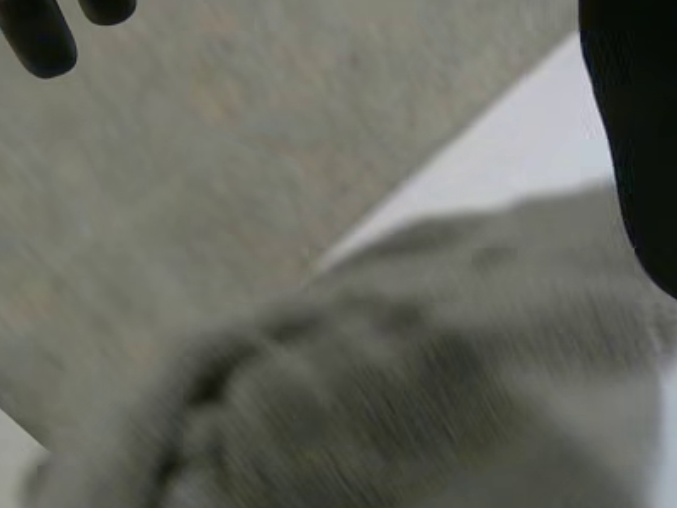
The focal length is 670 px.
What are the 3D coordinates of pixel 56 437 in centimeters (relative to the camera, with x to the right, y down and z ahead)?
(-20.6, 13.4, 48.2)

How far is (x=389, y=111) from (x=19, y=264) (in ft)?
0.968

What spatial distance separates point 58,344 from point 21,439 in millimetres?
68

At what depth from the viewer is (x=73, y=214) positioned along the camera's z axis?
1.512ft

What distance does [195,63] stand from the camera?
46.8 centimetres

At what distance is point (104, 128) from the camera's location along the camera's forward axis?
0.457 m

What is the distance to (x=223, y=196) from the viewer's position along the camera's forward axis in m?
0.491

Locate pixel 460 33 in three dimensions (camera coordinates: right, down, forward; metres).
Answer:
(0.097, -0.176, 0.527)

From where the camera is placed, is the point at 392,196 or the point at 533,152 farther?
the point at 392,196

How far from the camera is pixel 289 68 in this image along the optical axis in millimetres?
490

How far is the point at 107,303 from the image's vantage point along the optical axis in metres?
0.479

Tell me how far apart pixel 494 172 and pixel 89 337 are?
307 mm

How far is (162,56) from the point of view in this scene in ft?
1.510

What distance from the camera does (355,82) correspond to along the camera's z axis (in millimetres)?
507

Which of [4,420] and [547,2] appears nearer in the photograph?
[4,420]

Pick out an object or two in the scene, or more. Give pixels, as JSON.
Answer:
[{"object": "cloth", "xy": [411, 459]}]
